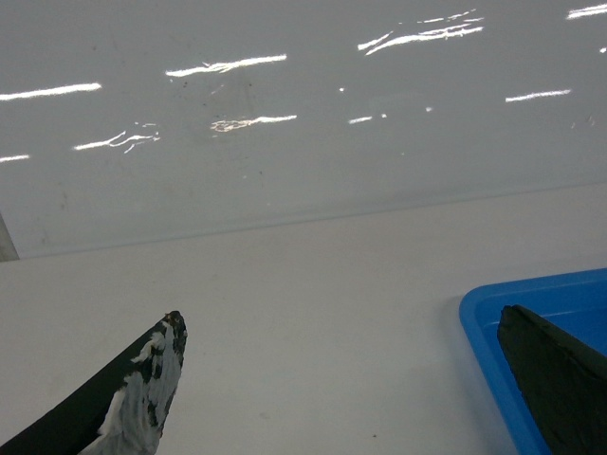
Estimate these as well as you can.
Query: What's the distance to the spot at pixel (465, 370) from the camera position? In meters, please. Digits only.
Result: 0.323
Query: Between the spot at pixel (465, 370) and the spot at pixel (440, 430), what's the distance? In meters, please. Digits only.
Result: 0.057
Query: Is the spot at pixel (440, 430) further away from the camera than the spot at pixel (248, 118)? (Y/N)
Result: N
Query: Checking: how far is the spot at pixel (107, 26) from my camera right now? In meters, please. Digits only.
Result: 0.432
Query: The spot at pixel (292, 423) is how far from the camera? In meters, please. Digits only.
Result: 0.310
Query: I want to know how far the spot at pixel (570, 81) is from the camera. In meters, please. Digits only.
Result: 0.465
